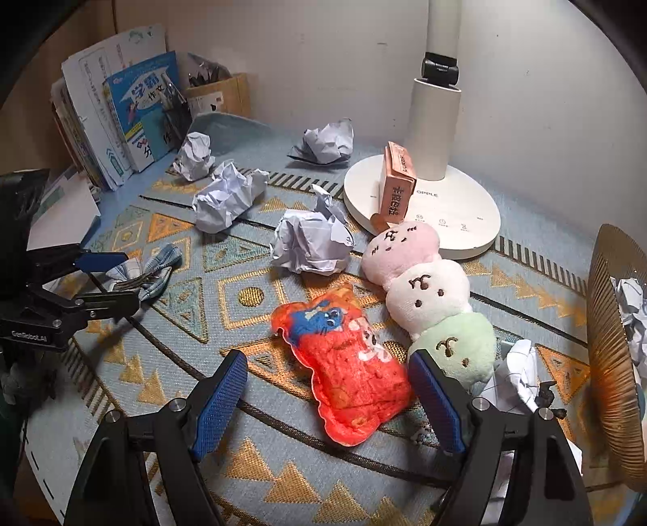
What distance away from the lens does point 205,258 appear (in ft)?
0.621

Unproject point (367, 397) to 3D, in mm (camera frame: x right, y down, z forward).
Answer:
(19, 50, 104)

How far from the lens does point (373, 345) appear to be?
118 mm

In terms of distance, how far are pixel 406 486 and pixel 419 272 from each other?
0.119 metres

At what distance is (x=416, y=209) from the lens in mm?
192

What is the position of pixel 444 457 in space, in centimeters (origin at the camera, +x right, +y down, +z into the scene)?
(6.5, 9.4, 10.1)

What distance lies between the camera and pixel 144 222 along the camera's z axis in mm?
230

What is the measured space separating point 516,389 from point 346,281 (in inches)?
4.95

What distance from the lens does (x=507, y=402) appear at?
0.073 meters

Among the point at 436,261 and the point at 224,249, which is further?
the point at 224,249

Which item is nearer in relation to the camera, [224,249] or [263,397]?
[263,397]

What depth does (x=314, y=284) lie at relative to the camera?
0.562ft

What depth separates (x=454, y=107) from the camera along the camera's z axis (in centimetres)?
15.5

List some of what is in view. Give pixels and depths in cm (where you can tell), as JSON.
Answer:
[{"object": "gold ribbed bowl", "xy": [611, 348]}, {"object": "small orange box", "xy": [398, 186], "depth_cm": 15.4}, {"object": "red plush toy", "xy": [348, 376], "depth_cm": 10.8}]

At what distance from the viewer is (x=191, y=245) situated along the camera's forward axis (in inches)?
7.87

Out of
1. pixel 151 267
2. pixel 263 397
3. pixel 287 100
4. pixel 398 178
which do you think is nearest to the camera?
pixel 263 397

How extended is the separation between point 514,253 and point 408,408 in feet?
0.583

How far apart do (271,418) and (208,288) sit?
105 mm
